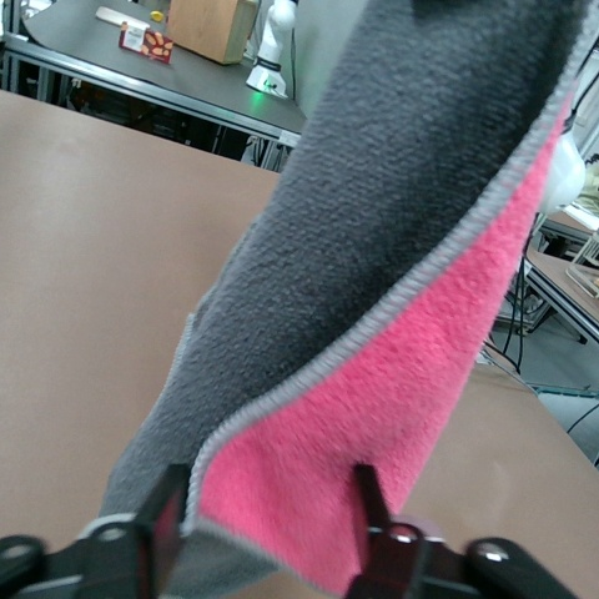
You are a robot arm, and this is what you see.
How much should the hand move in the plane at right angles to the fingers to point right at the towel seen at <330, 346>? Right 1.8 centimeters, then up 5.3 centimeters.
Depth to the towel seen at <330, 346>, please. 13.8 centimeters.
